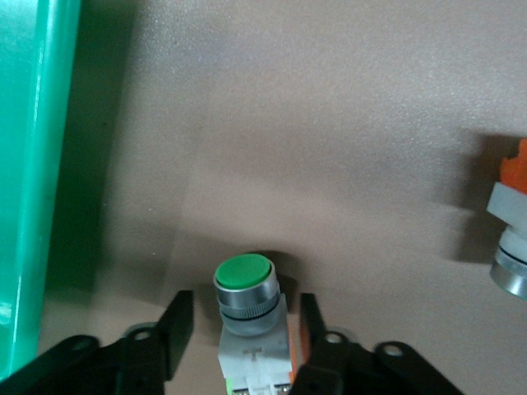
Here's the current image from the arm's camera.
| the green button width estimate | 2.4cm |
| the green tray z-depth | 9.9cm |
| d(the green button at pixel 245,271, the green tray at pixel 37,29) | 11.2cm |
